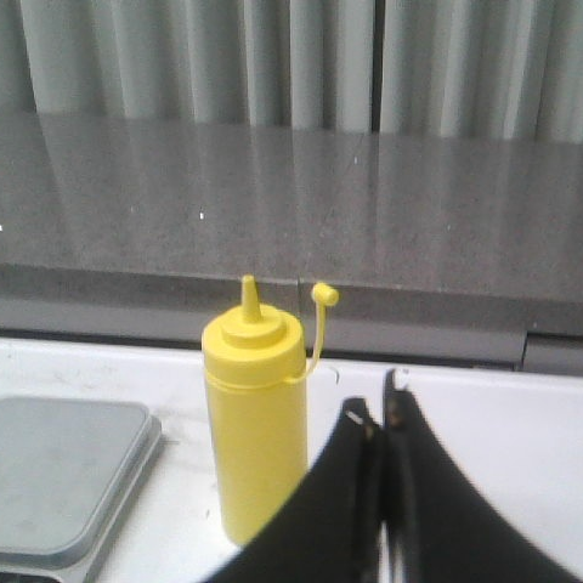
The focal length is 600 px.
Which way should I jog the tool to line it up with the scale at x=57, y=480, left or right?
It's left for the scale at x=57, y=480.
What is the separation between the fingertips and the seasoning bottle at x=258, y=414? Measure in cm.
I estimate 25.3 centimeters.
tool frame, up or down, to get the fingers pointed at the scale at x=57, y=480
You'd move down.
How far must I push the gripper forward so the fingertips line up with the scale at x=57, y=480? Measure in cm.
Something like 24.0 centimeters.
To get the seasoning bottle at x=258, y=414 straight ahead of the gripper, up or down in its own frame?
The gripper should go down.
